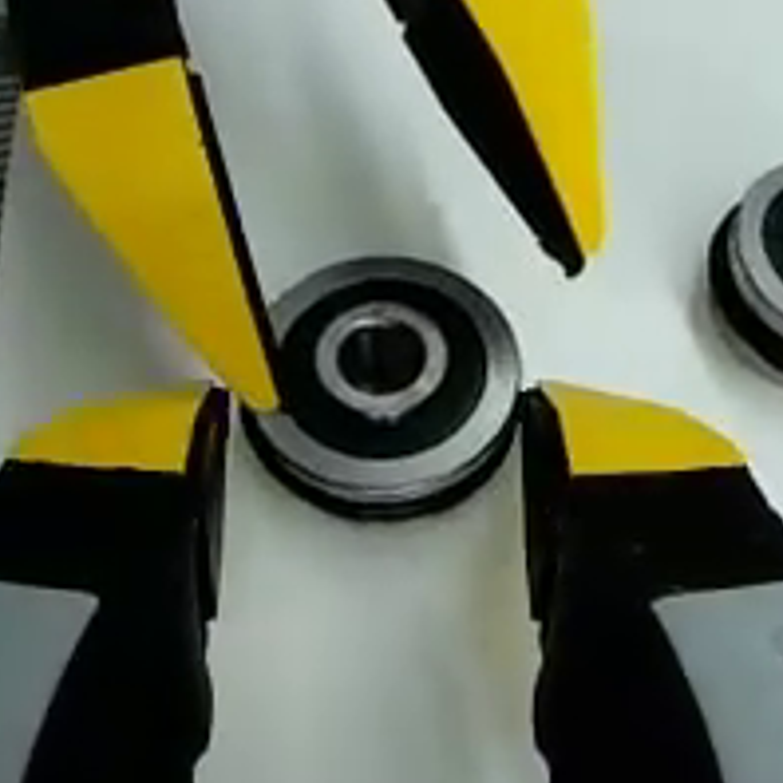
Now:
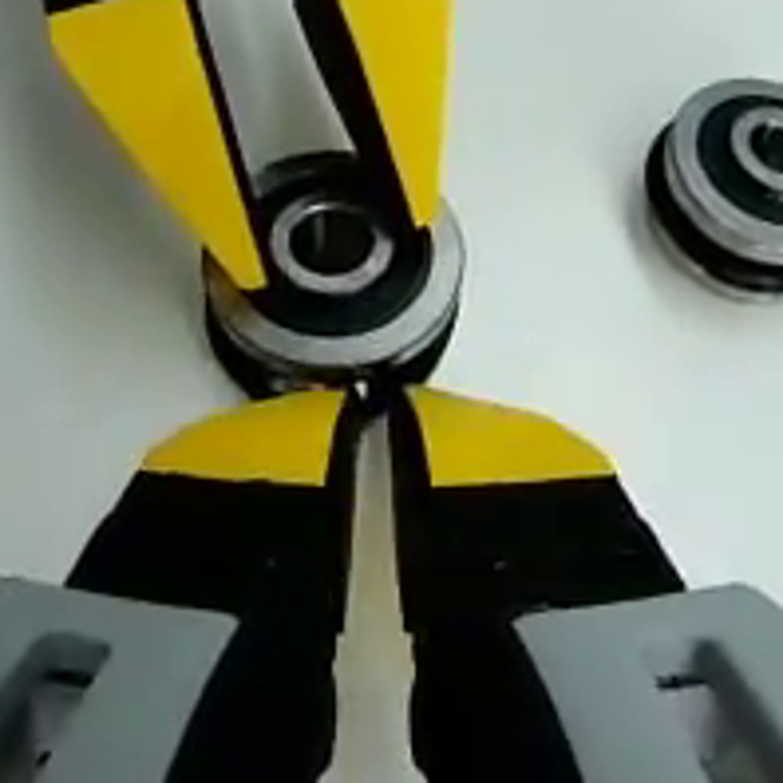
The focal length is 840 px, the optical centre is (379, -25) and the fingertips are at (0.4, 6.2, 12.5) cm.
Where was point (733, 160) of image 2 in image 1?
out of view
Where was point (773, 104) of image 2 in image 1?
out of view
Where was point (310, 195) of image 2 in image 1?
[359, 306]
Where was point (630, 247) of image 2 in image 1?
[697, 343]
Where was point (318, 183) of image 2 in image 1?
[367, 292]
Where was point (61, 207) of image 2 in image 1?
[73, 313]
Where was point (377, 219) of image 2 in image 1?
[432, 327]
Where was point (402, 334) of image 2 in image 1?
[463, 448]
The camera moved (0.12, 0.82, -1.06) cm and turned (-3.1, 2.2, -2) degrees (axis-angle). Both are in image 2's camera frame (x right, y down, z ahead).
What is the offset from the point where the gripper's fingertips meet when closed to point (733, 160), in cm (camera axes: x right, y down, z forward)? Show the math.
Match in image 1: out of view, so can't triangulate
Depth by eye ~ 13.6 cm
Right of the camera ~ 6.2 cm
Down from the camera ~ 3.2 cm
Offset = (right, down, depth) - fingertips = (6.2, 3.2, 13.6) - (0.4, 6.2, 12.5) = (5.8, -3.0, 1.1) cm
Would closing now pinch that exact spot? no
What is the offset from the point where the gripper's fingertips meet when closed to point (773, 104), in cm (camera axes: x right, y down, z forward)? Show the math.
Match in image 1: out of view, so can't triangulate
Depth by eye ~ 14.6 cm
Right of the camera ~ 7.5 cm
Down from the camera ~ 2.4 cm
Offset = (right, down, depth) - fingertips = (7.5, 2.4, 14.6) - (0.4, 6.2, 12.5) = (7.1, -3.8, 2.1) cm
Would closing now pinch that exact spot? no
